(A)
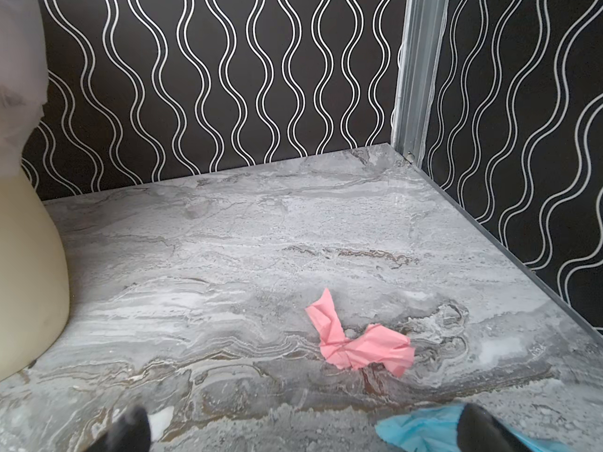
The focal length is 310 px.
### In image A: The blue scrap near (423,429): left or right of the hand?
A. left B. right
B

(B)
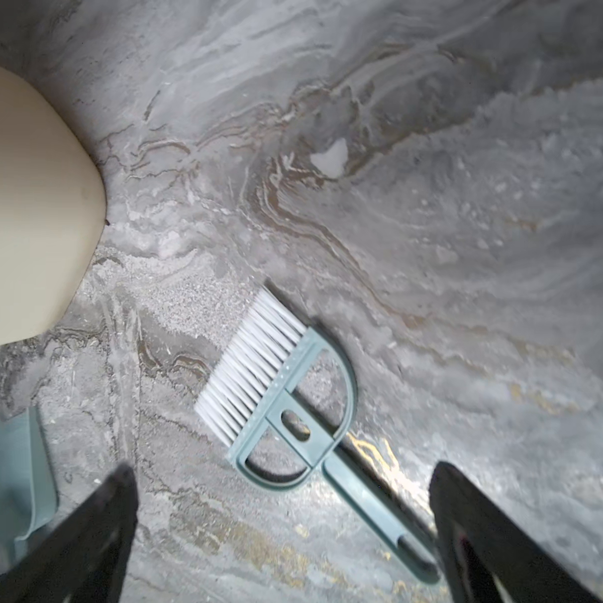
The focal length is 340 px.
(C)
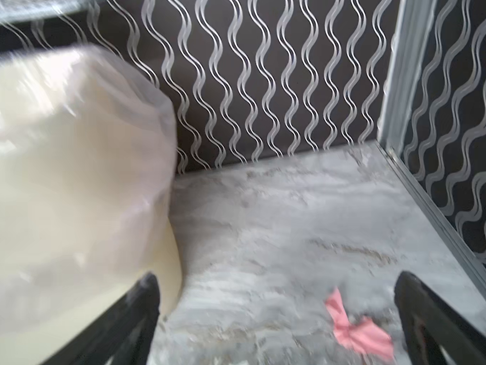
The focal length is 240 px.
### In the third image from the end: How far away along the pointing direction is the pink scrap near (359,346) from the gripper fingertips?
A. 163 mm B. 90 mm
B

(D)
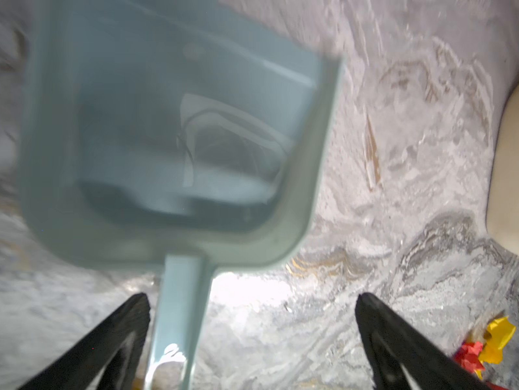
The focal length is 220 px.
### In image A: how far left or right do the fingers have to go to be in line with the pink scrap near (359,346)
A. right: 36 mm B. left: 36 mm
A

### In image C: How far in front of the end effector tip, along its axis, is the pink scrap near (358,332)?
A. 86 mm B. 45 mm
A

